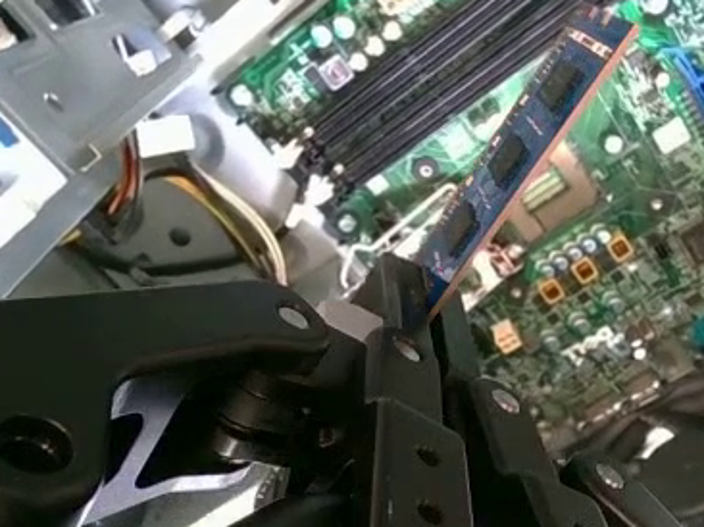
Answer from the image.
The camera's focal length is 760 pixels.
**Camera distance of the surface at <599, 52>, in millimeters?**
Depth: 131 mm.

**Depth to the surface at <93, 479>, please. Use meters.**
I'd estimate 0.069 m.

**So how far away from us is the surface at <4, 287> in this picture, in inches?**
I'd estimate 8.7 in.

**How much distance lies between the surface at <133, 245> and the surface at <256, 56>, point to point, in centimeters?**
Close to 11.1 cm.

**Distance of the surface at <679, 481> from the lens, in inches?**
I'd estimate 11.2 in.

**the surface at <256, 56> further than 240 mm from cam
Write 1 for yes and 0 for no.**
1

